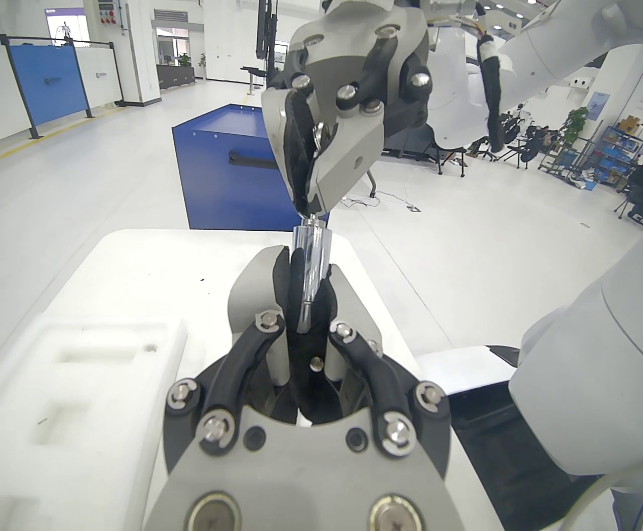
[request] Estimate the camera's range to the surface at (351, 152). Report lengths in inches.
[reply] 3.9 inches or so.
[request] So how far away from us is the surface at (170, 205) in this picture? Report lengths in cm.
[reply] It's roughly 189.1 centimetres from the lens.
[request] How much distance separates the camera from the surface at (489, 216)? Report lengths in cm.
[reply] Approximately 270.9 centimetres.
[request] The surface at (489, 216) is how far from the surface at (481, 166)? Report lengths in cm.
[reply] 287.8 centimetres or so.
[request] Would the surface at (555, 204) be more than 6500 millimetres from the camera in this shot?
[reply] No.
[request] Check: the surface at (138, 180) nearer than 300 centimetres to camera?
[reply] Yes.
